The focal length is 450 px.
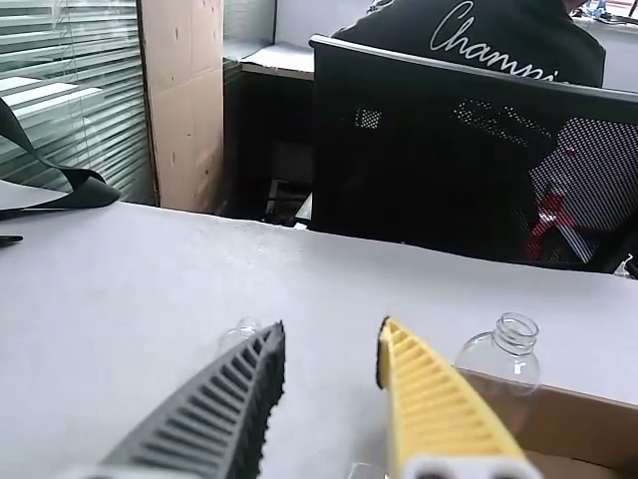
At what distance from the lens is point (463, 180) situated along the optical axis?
0.56 meters

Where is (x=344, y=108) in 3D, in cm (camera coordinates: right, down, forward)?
(2.8, -15.5, 52.9)

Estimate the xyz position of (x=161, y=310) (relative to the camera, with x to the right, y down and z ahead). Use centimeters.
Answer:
(-12.7, 5.6, 36.2)

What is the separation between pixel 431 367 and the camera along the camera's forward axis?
0.383ft

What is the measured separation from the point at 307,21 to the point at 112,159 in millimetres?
1275

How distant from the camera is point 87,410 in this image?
276 millimetres

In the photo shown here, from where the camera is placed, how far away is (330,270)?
438 mm

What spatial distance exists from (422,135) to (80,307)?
0.39 m

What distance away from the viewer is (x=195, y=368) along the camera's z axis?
31.4 centimetres

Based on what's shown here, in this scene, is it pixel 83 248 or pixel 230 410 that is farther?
pixel 83 248

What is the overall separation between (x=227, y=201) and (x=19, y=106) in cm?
88.2

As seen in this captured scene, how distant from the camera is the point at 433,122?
1.671ft

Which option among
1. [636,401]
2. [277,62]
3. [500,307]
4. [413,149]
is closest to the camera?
[636,401]

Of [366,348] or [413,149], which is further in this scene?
[413,149]

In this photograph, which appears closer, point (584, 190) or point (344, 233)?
point (584, 190)

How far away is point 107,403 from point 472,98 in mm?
432

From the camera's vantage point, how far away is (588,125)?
19.13 inches

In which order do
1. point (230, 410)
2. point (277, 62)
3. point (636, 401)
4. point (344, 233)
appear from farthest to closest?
1. point (277, 62)
2. point (344, 233)
3. point (636, 401)
4. point (230, 410)

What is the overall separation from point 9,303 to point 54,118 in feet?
1.60

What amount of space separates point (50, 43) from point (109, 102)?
0.544 ft

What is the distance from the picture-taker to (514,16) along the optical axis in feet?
2.12

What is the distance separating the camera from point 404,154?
1.807 ft

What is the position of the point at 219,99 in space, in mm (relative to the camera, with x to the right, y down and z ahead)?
(-292, -408, 1308)
